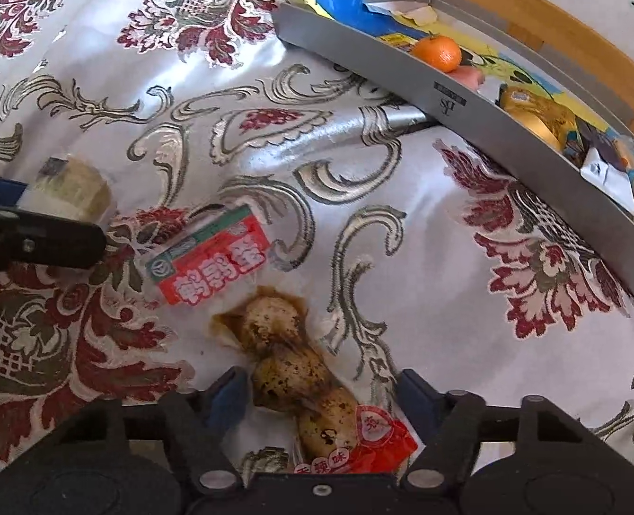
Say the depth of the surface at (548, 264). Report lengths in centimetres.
about 15.6 cm
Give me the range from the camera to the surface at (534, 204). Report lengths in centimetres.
about 17.9 cm
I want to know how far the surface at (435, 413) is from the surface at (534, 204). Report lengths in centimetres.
about 15.1 cm
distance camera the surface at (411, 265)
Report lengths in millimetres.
about 171 mm
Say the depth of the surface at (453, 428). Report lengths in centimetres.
about 7.1 cm
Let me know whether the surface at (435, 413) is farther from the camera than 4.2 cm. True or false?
true
